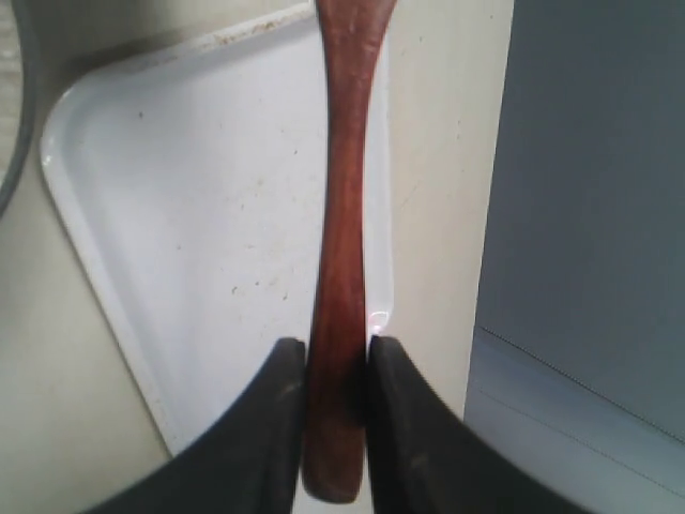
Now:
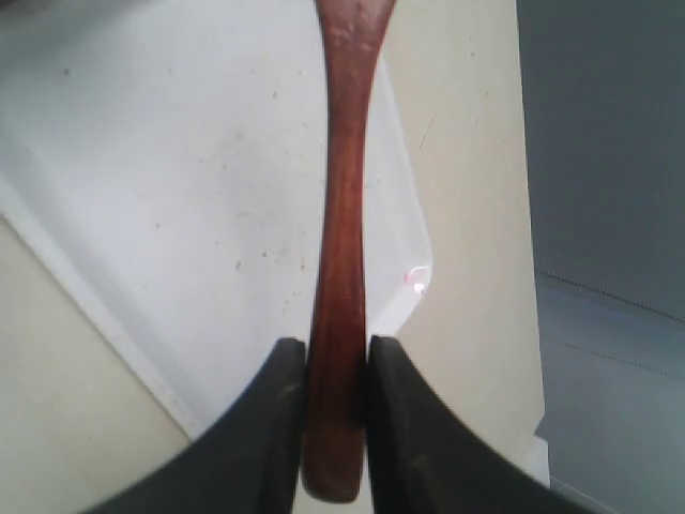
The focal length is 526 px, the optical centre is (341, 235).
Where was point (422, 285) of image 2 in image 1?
[379, 327]
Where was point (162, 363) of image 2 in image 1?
[155, 366]
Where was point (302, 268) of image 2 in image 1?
[285, 299]
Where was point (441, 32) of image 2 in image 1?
[437, 114]
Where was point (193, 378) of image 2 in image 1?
[176, 383]
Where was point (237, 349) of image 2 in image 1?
[217, 362]
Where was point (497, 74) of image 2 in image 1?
[476, 154]
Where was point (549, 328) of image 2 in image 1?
[476, 377]
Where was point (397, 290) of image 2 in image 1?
hidden
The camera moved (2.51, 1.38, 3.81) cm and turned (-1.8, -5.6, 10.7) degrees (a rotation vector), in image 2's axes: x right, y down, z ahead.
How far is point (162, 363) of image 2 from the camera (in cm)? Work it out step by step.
In image 1: (155, 366)
Lens distortion: small
With the camera's turn undone = (155, 366) rotated by (1.8, 5.6, -10.7) degrees = (237, 372)
Shift in x = 237 - 162 = 75 px
Pixels from centre = 237 - 341 = -104 px
Depth = (focal length * move right - pixels from centre * move ahead) / shift = (526 * 2.51 - (-104) * 3.81) / 75 = (1320.26 - (-396.24)) / 75 = 1716.5 / 75 = 22.9 cm
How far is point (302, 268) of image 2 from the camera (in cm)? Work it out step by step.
In image 1: (285, 299)
Lens distortion: small
With the camera's turn undone = (285, 299) rotated by (1.8, 5.6, -10.7) degrees = (348, 287)
Shift in x = 348 - 302 = 46 px
Pixels from centre = 348 - 341 = 7 px
Depth = (focal length * move right - pixels from centre * move ahead) / shift = (526 * 2.51 - 7 * 3.81) / 46 = (1320.26 - 26.67) / 46 = 1293.59 / 46 = 28.1 cm
